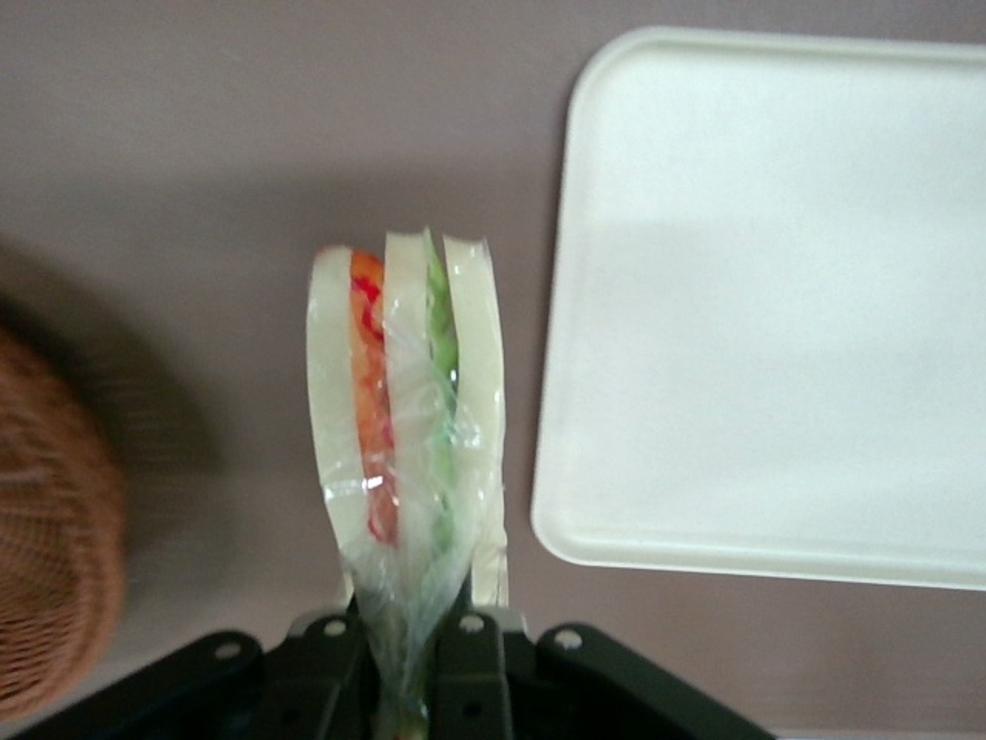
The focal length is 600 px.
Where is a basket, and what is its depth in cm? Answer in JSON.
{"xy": [48, 540], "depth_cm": 33.8}
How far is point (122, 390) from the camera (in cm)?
32.3
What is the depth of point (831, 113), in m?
0.26
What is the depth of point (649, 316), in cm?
29.7
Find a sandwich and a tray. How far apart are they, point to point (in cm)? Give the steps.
Sandwich: pixel (404, 417), depth ≈ 14.9 cm
Tray: pixel (771, 309), depth ≈ 29.4 cm
Offset across the image ≈ 16.4 cm
Depth offset = 29.4 - 14.9 = 14.5 cm
Straight-line distance = √(offset across the image² + depth offset²) = √(16.4² + 14.5²) = 21.9 cm
